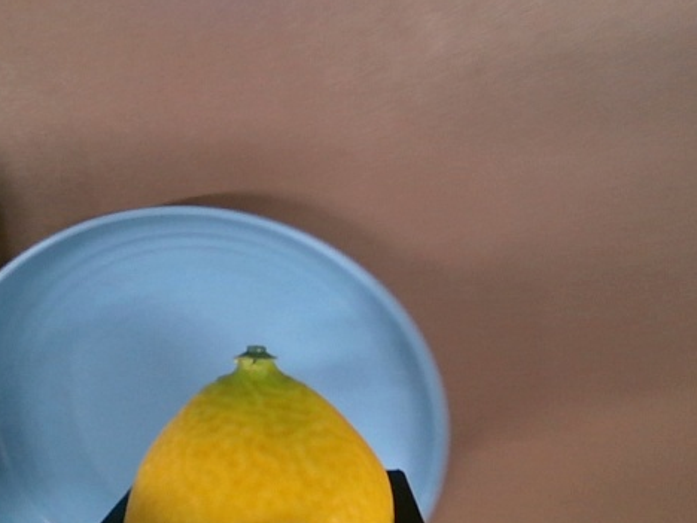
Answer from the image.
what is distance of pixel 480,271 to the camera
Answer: 239 millimeters
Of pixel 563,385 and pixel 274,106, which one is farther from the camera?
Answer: pixel 563,385
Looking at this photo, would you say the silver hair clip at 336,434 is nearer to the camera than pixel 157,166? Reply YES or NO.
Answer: not found
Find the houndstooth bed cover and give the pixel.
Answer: no houndstooth bed cover in this image
